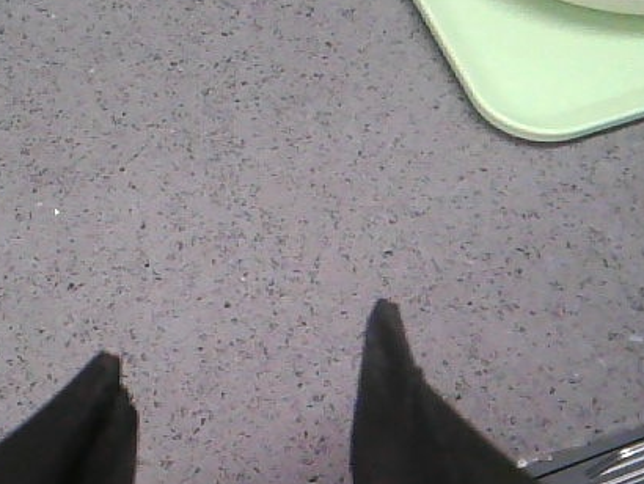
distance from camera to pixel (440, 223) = 0.340 metres
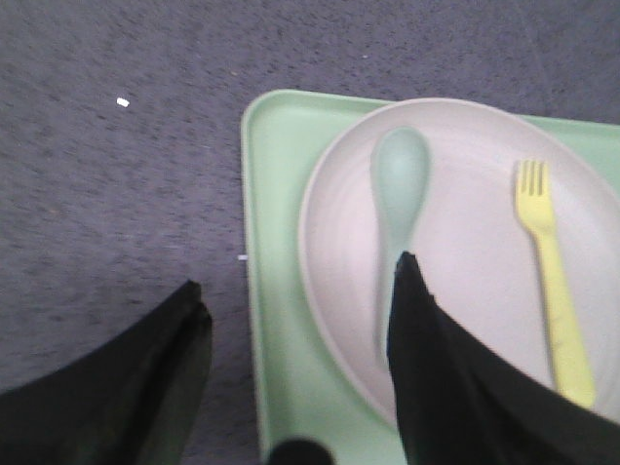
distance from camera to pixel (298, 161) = 0.297 metres
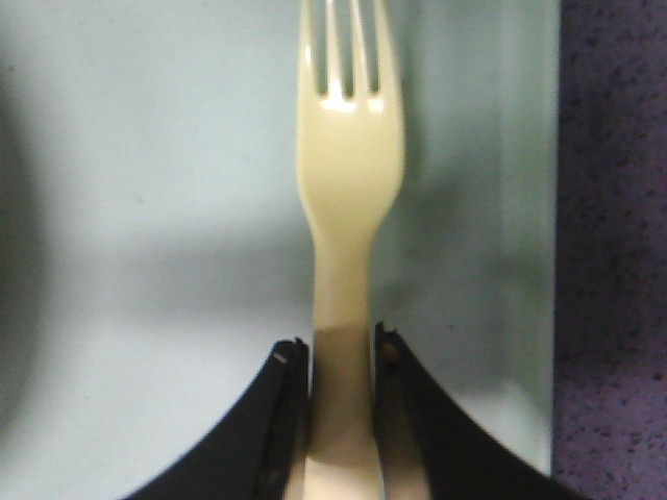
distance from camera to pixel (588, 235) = 0.136 metres
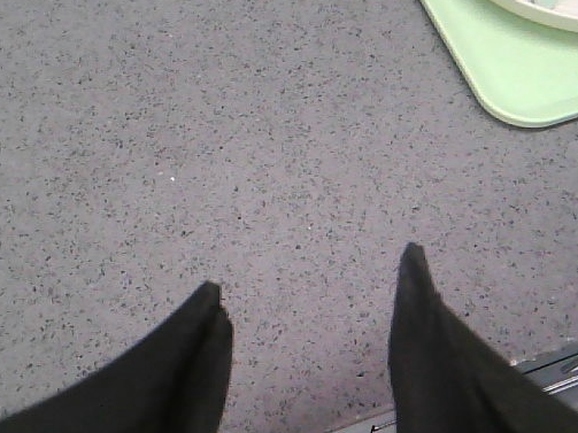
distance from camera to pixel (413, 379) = 0.111 metres
